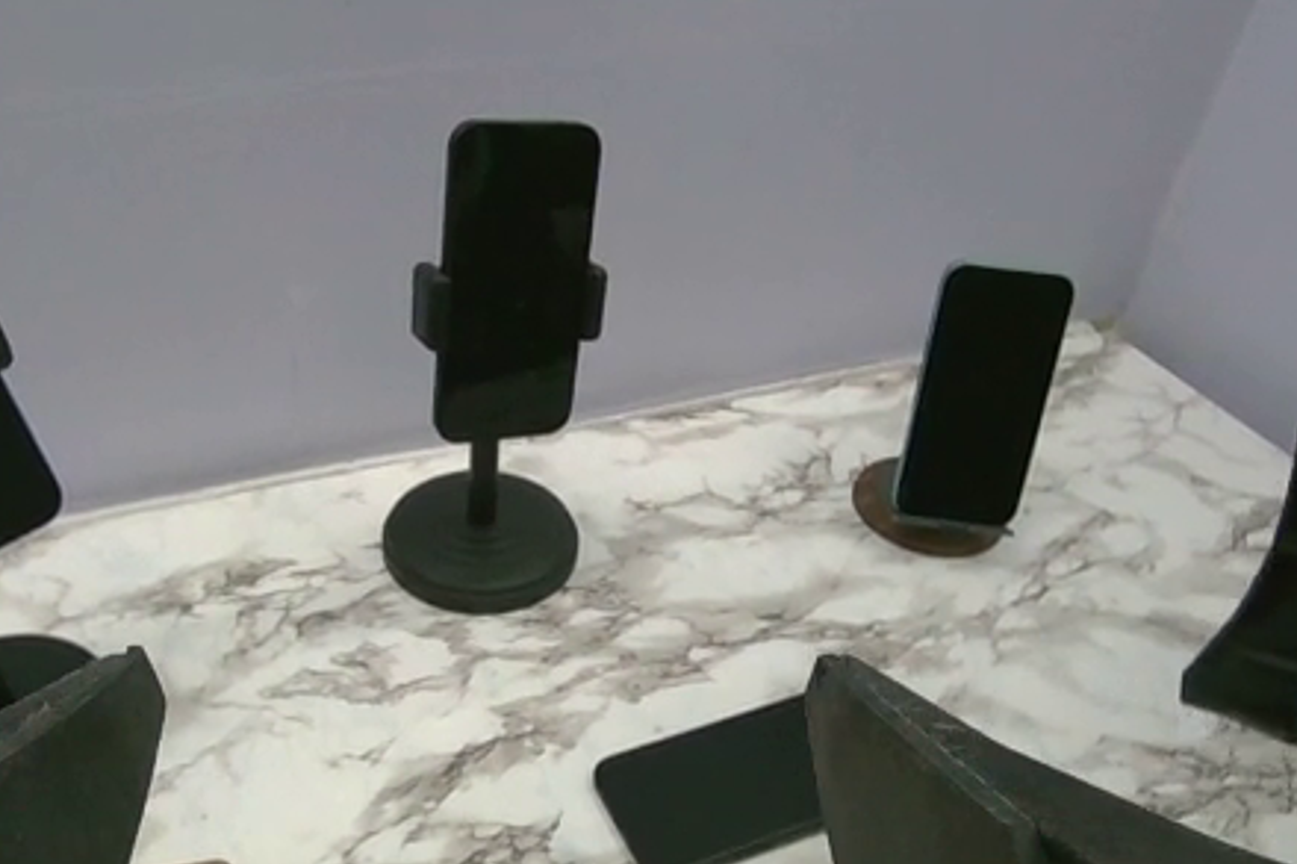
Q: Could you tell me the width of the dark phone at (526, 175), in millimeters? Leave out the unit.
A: 64
